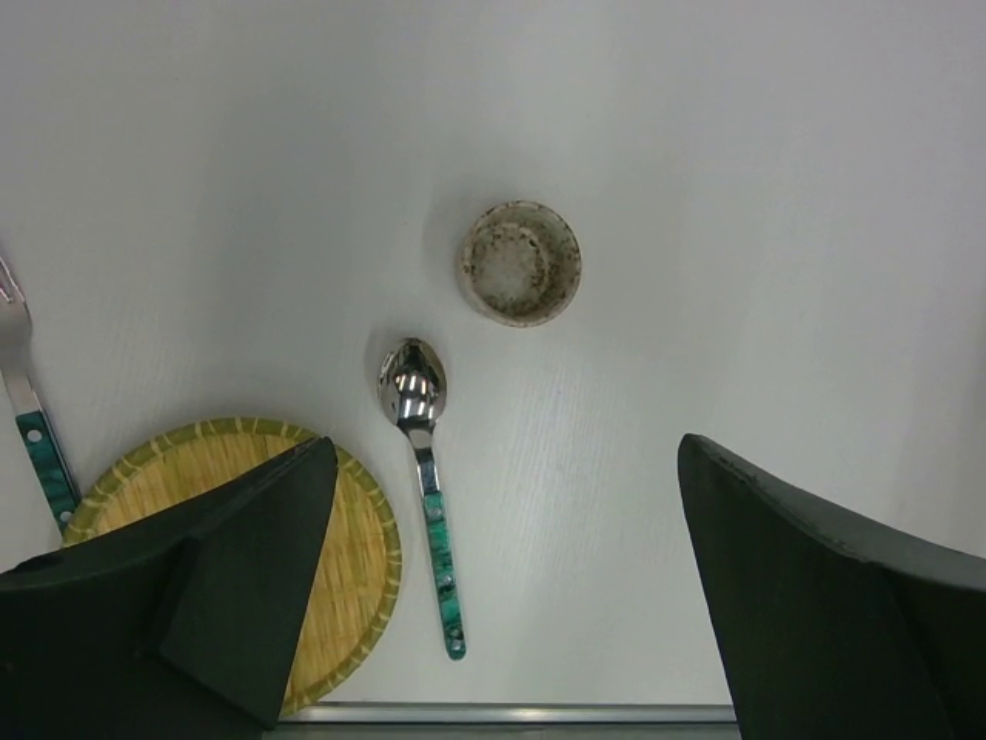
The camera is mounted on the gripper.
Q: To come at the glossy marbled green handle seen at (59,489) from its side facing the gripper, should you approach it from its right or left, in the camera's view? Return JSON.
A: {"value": "right"}
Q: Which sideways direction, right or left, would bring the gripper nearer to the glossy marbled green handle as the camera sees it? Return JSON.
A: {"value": "left"}
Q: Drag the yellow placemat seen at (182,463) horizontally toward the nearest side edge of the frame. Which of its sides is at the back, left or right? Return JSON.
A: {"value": "right"}
